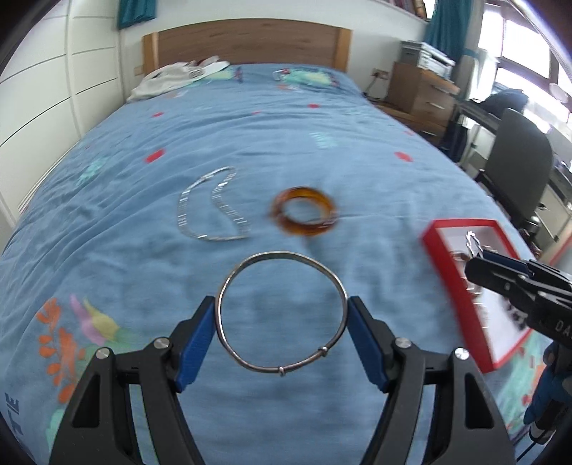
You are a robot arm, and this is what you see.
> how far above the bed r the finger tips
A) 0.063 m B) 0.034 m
A)
